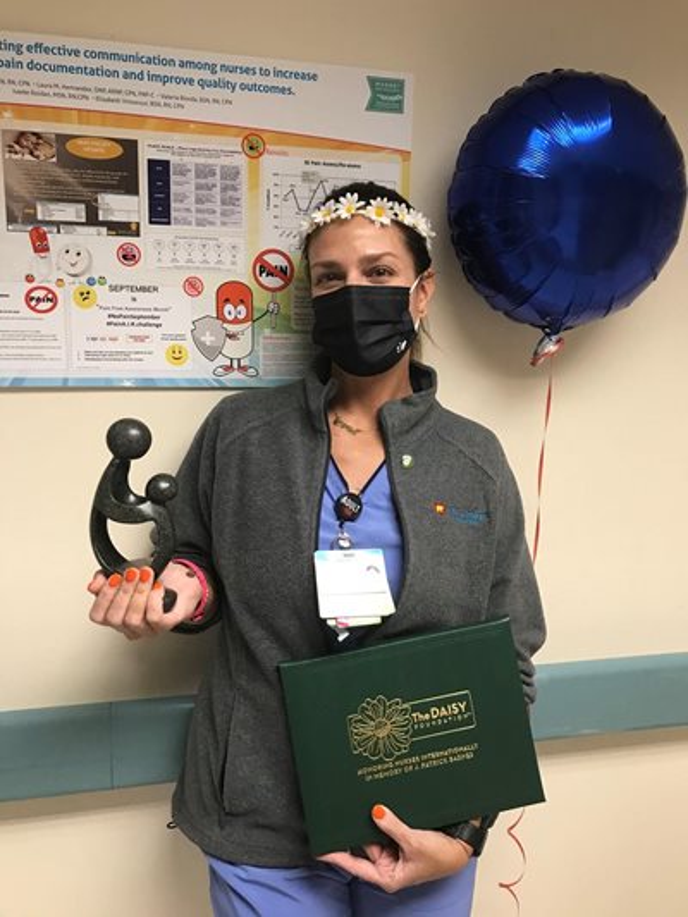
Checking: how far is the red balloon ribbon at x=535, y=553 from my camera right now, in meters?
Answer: approximately 1.847 m
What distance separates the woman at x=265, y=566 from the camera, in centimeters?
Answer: approximately 149.1 cm
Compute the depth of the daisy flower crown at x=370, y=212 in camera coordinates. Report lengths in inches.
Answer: approximately 59.7 in
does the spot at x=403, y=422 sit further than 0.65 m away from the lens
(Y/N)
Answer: Y
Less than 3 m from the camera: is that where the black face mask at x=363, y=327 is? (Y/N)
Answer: Y
